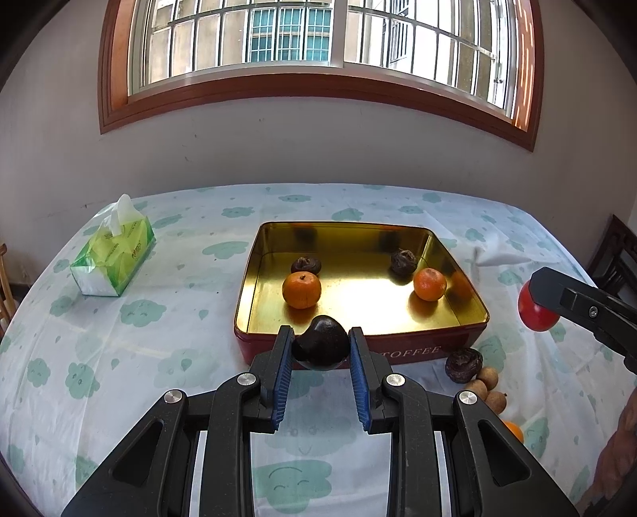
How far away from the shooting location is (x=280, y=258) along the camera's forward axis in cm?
32.8

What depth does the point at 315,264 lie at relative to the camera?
11.49 inches

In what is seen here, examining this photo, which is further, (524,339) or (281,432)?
(524,339)

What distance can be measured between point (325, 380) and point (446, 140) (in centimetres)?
74.8

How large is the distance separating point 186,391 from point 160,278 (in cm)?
17.7

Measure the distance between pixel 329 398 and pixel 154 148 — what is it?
780 mm

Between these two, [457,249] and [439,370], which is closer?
[439,370]

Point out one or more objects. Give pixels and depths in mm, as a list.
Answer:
- gold-lined red toffee tin (474,332): 191 mm

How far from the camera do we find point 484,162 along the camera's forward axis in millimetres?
644

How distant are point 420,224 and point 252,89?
1.738 feet

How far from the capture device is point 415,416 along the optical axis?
6.0 cm

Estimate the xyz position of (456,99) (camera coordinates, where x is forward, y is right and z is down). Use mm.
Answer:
(547, 433, -541)

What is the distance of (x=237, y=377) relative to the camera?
0.260 feet

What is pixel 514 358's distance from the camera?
0.669 feet

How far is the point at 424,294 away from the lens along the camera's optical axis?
0.267 m

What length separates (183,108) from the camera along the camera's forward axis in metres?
0.493

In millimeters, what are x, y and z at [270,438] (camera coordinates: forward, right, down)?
(152, -38, 130)

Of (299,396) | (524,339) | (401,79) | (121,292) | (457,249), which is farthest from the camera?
(401,79)
